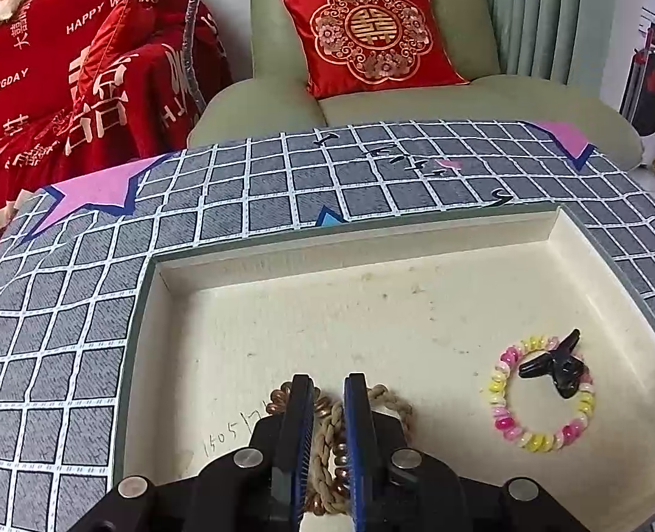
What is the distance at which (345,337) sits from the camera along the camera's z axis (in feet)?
0.671

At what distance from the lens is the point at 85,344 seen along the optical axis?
0.209m

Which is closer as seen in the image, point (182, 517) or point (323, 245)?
point (182, 517)

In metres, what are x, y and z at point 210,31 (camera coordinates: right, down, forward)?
(-0.420, -0.856, 1.124)

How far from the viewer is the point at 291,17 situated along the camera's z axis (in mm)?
852

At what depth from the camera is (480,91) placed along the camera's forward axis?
0.833 meters

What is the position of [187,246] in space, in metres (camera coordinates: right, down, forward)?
(-0.108, -0.016, 0.277)

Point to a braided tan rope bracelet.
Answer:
(327, 436)

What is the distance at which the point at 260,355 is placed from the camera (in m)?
0.198

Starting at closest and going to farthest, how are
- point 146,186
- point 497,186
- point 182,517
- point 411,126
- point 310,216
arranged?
point 182,517, point 310,216, point 497,186, point 146,186, point 411,126

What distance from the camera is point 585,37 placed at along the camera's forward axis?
28.13 inches

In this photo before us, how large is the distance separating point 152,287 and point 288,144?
0.799ft

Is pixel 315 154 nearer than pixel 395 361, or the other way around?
pixel 395 361

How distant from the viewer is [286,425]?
9.2cm

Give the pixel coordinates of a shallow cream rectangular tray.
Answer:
(449, 245)

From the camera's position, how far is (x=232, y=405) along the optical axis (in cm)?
17.7

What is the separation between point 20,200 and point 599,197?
1.128m

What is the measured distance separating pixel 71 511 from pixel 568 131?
64.6 cm

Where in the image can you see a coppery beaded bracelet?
[280,401]

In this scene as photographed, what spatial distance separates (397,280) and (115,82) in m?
0.721
